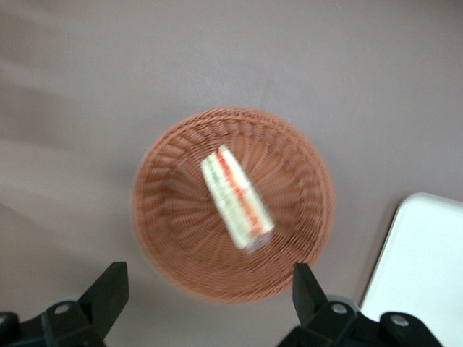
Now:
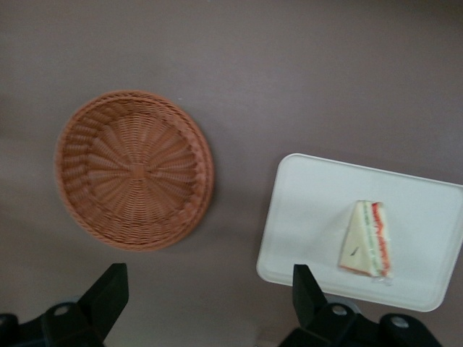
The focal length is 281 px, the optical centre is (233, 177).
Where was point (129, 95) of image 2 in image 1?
[241, 114]
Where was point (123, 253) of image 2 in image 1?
[195, 299]
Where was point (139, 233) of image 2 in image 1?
[224, 279]
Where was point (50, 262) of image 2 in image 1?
hidden
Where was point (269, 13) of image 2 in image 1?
[409, 28]
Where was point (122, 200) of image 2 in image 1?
[205, 238]
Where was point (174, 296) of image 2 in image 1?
out of view
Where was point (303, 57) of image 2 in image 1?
[442, 84]
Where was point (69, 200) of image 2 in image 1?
[145, 237]
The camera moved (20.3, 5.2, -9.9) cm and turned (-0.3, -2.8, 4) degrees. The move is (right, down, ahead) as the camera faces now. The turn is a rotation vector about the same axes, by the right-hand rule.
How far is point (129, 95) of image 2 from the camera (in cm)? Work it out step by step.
In image 1: (241, 114)
Lens distortion: small
With the camera's turn undone = (241, 114) rotated by (0.3, 2.8, -4) degrees = (250, 111)
Disparity in x = 250 − 129 = 121 px
Pixels from centre = 250 − 233 = 17 px
Depth = (focal length × move right − pixels from centre × move ahead) ÷ disparity = (281 × 20.3 − 17 × (-9.9)) ÷ 121 = (5704.3 − (-168.3)) ÷ 121 = 5872.6 ÷ 121 = 48.5 cm
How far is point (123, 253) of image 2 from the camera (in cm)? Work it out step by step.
In image 1: (195, 299)
Lens distortion: small
With the camera's turn undone = (195, 299) rotated by (0.3, 2.8, -4) degrees = (217, 299)
Disparity in x = 217 − 123 = 94 px
Pixels from centre = 217 − 233 = -16 px
Depth = (focal length × move right − pixels from centre × move ahead) ÷ disparity = (281 × 20.3 − (-16) × (-9.9)) ÷ 94 = (5704.3 − 158.4) ÷ 94 = 5545.9 ÷ 94 = 59.0 cm
